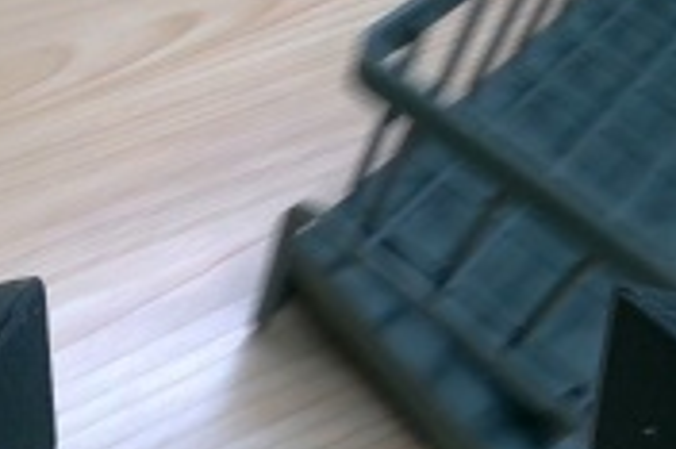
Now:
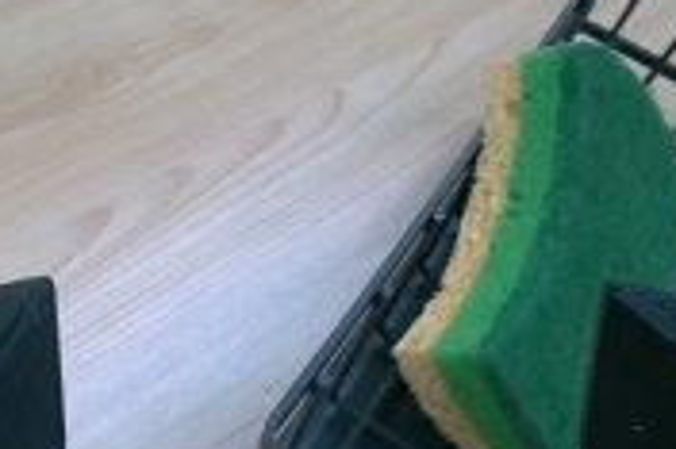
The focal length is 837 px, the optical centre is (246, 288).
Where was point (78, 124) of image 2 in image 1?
out of view
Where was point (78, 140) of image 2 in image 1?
out of view
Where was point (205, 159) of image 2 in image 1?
out of view
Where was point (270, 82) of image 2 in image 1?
out of view
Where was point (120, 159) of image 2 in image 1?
out of view
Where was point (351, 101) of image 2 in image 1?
out of view
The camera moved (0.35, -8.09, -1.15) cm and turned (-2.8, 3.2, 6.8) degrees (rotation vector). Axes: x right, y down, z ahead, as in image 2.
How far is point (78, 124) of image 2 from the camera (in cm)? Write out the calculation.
Same point in image 1: out of view, so can't triangulate
Estimated depth ≈ 32.5 cm
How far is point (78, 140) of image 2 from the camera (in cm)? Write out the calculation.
Same point in image 1: out of view, so can't triangulate
Estimated depth ≈ 32.1 cm
